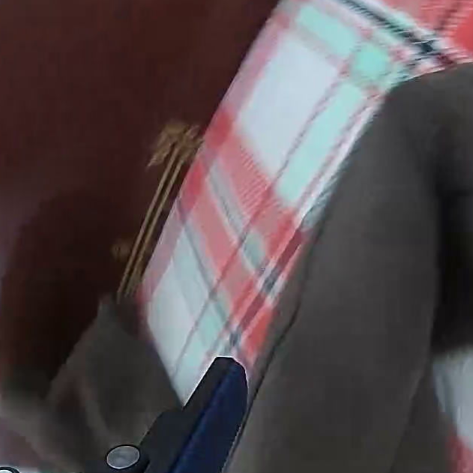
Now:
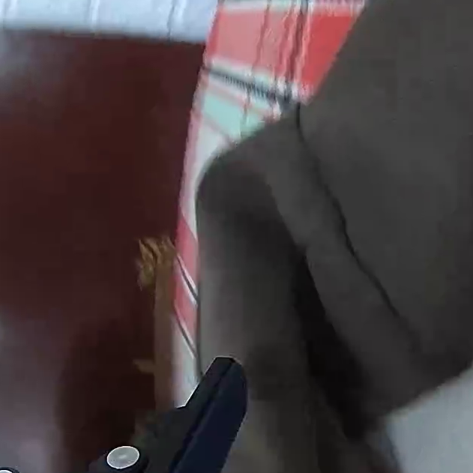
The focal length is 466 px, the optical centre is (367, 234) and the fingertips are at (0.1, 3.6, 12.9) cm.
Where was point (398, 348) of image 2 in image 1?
out of view
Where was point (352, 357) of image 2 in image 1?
out of view
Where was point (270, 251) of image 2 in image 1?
[430, 185]
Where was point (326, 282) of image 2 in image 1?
out of view
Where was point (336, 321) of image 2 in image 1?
out of view
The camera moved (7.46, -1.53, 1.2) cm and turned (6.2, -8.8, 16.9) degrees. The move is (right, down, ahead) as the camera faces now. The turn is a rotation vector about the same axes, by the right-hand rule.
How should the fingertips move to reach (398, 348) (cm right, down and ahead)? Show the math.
Same point in image 1: out of view, so can't triangulate
Estimated depth ≈ 13.6 cm
Right of the camera = (x - centre x) * depth / focal length = (398 - 367) * 13.6 / 466 = 0.9 cm
Down from the camera = (y - centre y) * depth / focal length = (348 - 234) * 13.6 / 466 = 3.3 cm
From the fingertips = (right, down, depth) - fingertips = (0.9, 3.3, 13.6) - (0.1, 3.6, 12.9) = (0.8, -0.3, 0.7) cm
Is that point where the fingertips would close? maybe
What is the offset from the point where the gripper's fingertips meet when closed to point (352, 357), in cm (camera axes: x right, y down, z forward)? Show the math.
Same point in image 1: out of view, so can't triangulate
Estimated depth ≈ 14.6 cm
Right of the camera = (x - centre x) * depth / focal length = (352 - 367) * 14.6 / 466 = -0.5 cm
Down from the camera = (y - centre y) * depth / focal length = (357 - 234) * 14.6 / 466 = 3.9 cm
From the fingertips = (right, down, depth) - fingertips = (-0.5, 3.9, 14.6) - (0.1, 3.6, 12.9) = (-0.6, 0.3, 1.7) cm
Is that point where the fingertips would close? no
